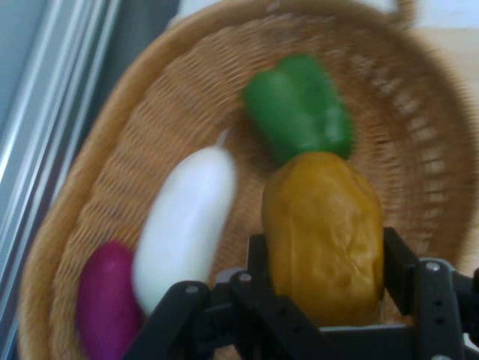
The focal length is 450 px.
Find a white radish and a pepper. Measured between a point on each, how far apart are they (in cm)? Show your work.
White radish: at (180, 238), depth ≈ 30.7 cm
Pepper: at (295, 106), depth ≈ 31.4 cm
Gap across the image ≈ 11.9 cm
Depth gap = 31.4 - 30.7 = 0.7 cm
Straight-line distance = √(gap across the image² + depth gap²) = √(11.9² + 0.7²) = 11.9 cm
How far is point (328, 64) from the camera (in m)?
0.366
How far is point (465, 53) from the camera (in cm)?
35.4
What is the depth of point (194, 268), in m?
0.307
